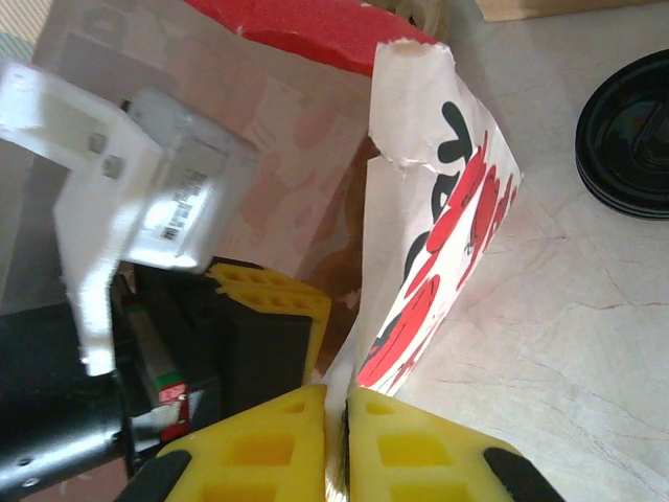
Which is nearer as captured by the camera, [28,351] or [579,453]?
[28,351]

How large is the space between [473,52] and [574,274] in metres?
0.189

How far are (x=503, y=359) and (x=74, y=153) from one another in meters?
0.300

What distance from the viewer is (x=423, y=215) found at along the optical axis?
0.090 meters

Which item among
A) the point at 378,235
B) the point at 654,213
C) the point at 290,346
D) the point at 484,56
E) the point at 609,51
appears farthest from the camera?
the point at 484,56

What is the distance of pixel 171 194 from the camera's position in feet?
0.350

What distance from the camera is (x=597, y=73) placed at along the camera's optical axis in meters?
0.276

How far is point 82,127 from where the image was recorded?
0.104 metres

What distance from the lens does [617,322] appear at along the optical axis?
0.266 m

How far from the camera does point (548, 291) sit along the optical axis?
0.290 meters

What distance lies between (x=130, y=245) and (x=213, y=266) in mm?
61

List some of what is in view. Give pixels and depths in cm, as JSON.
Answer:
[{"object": "black round plastic lid", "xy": [627, 141], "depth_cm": 23.8}]

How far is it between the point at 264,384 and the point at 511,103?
0.908 feet

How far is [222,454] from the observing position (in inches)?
2.55

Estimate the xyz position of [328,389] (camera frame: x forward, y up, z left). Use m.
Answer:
(0.085, -0.028, 0.000)

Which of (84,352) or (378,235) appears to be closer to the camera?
(378,235)

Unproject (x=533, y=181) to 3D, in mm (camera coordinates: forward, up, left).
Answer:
(298, 52, -149)

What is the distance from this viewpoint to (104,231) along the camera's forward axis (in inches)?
3.95
